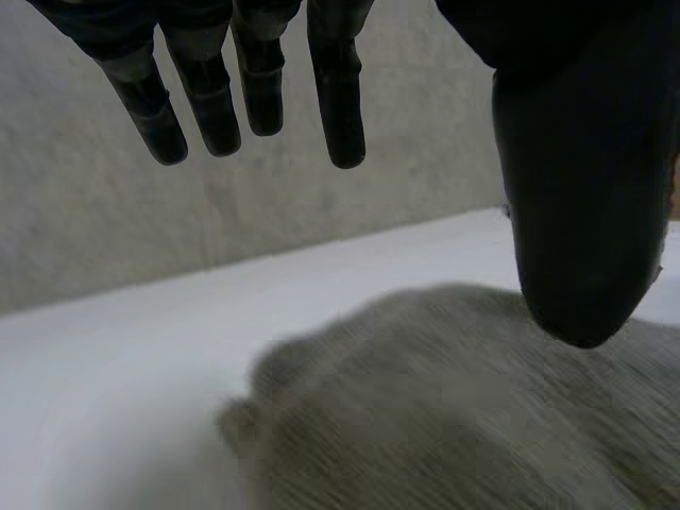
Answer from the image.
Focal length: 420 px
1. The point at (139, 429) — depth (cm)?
30.2
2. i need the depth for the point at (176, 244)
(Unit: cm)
60.9
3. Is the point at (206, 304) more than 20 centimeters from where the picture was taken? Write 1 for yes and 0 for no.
1
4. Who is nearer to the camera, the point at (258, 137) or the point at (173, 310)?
point at (173, 310)
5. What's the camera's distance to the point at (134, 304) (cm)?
52.7
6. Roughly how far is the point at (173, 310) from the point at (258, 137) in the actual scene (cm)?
30.0
